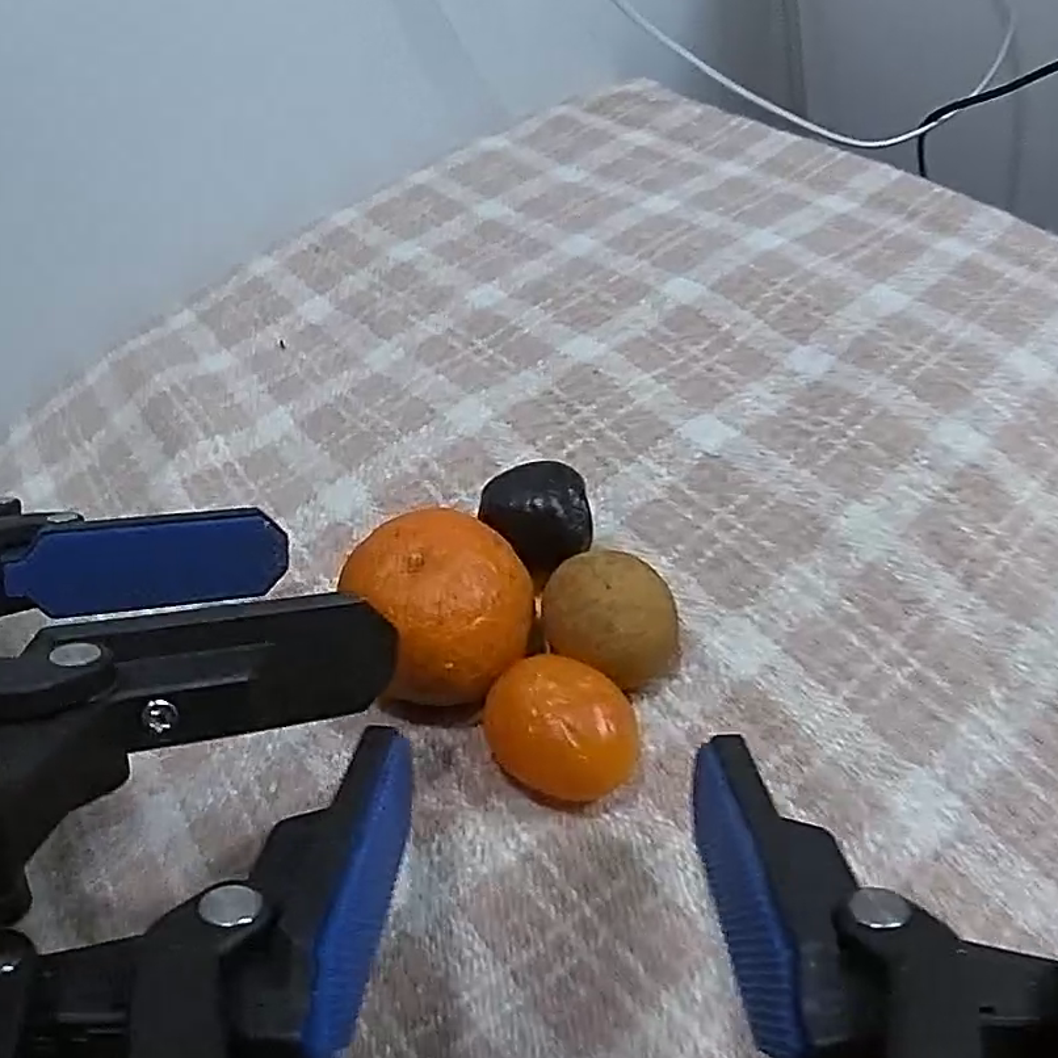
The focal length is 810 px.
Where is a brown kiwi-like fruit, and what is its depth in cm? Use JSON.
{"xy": [607, 611], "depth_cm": 14.7}
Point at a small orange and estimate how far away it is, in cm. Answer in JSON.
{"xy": [563, 735], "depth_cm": 13.4}
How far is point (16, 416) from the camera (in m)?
0.280
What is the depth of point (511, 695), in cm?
13.9
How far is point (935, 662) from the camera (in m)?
0.145
